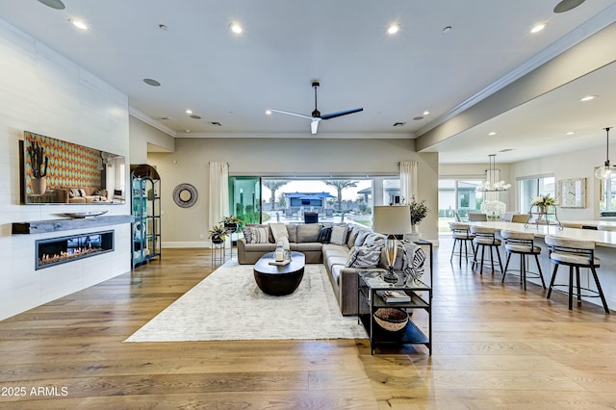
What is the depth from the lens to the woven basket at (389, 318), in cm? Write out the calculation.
Edges: (373, 318), (408, 318)
True size parallel to the image plane ≈ 34.3 cm
Apparent size = 408 - 373 = 35 px
Focal length ≈ 260 px
Depth = focal length * true size / apparent size = 260 * 34.3 / 35 = 254.8 cm
